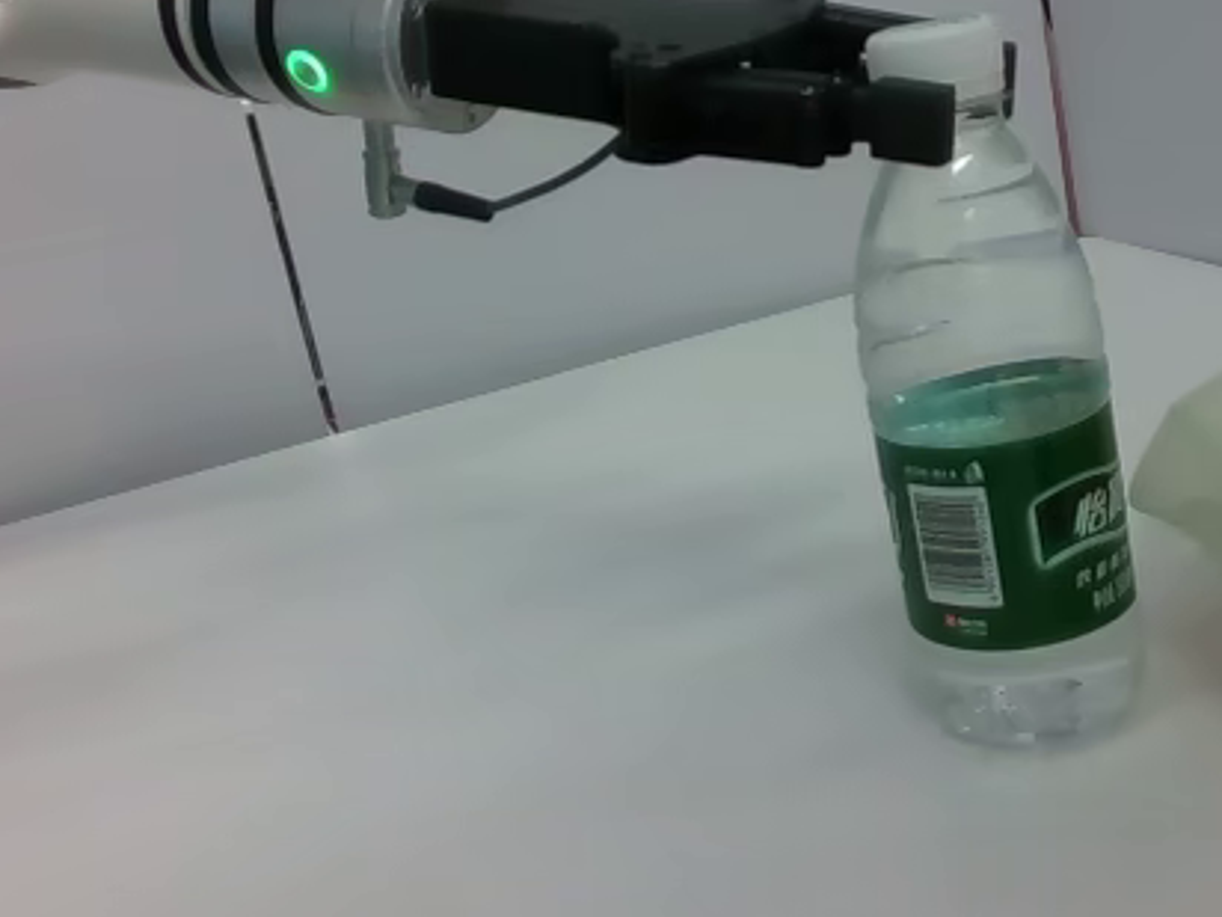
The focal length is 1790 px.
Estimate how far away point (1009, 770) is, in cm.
44.6
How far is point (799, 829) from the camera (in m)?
0.438
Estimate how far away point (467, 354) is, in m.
0.884
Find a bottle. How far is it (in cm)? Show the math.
Pixel: (980, 324)
Endpoints: (928, 25), (1048, 743)
Span in pixels = √((1048 − 928)² + (743 − 25)²) = 728 px
Real span ≈ 17.7 cm
Distance = focal length × real span / span in pixels = 1790 × 17.7 / 728 = 43.5 cm
